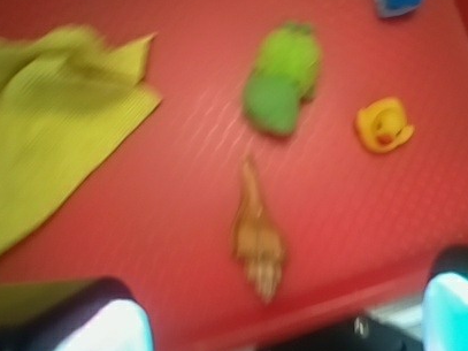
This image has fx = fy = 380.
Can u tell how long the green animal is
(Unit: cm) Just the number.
7.0
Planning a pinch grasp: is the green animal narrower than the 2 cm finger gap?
No
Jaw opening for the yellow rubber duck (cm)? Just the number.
3.1
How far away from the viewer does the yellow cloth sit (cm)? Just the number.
22.7
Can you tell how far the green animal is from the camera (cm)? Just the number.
21.2
